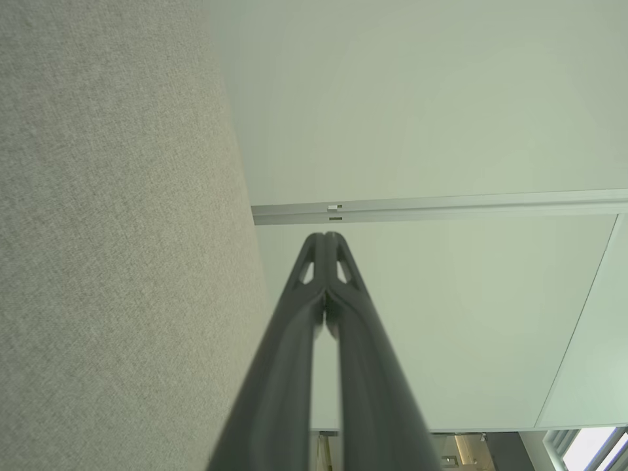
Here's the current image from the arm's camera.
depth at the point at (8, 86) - 138 millimeters
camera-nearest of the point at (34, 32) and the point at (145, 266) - the point at (34, 32)
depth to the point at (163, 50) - 261 millimeters
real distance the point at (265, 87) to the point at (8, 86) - 616 millimeters
